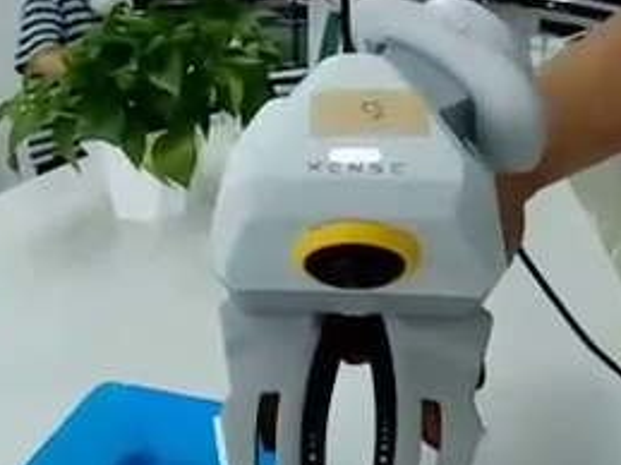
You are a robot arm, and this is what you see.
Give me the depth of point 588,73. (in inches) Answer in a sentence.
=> The depth of point 588,73 is 7.7 in.
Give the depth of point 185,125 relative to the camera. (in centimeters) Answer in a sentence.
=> Point 185,125 appears at a camera distance of 60.6 cm.
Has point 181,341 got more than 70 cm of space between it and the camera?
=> No.
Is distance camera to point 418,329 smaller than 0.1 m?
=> No.
